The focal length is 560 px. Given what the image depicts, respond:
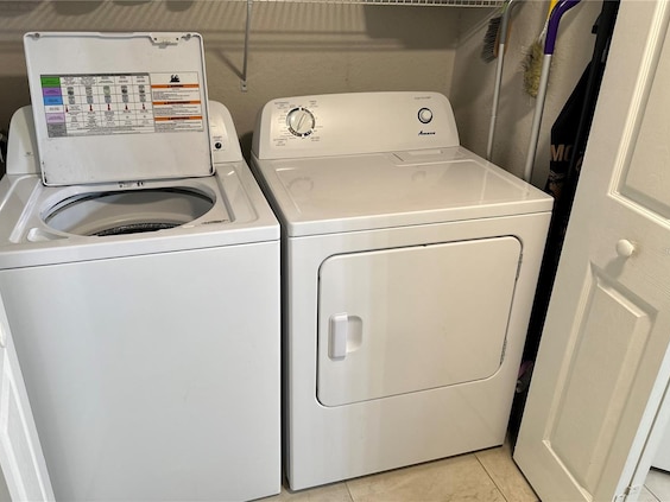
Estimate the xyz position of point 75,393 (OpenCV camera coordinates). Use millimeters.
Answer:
(-655, 360, 1400)

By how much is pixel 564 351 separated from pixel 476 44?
1211 mm

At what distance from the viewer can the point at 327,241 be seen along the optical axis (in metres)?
1.43

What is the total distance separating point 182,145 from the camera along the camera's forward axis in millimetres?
1737

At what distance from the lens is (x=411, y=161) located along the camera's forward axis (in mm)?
1883

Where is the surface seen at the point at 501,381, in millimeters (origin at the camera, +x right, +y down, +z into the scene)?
(544, 426, 1841)

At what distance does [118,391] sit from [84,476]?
297 mm

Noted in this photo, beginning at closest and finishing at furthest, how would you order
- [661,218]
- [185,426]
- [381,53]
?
1. [661,218]
2. [185,426]
3. [381,53]

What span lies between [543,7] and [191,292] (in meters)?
1.38

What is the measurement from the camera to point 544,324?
1.69 metres

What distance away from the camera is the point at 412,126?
6.60 feet

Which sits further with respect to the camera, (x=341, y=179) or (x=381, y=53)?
(x=381, y=53)

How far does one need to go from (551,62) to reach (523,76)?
0.14 m

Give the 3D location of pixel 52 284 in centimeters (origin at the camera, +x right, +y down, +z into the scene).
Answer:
(-64, 8, 127)

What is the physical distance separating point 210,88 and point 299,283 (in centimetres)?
100

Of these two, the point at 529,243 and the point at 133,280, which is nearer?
the point at 133,280

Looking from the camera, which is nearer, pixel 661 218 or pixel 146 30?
pixel 661 218

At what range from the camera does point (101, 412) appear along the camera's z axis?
4.75 ft

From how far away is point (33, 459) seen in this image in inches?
45.0

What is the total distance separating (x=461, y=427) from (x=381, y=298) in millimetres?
635

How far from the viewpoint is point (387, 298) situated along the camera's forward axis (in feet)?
5.11

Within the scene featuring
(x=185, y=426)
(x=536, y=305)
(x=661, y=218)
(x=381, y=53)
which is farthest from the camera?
(x=381, y=53)

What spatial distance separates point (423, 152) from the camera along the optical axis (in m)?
2.00
